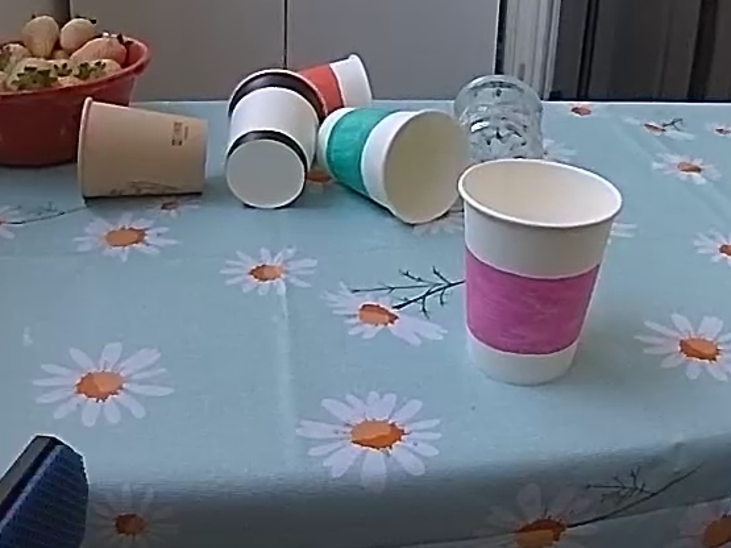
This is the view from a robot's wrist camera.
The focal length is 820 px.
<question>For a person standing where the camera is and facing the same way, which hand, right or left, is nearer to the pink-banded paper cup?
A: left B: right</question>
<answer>B</answer>
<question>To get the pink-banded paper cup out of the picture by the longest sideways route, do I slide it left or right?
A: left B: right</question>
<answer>A</answer>
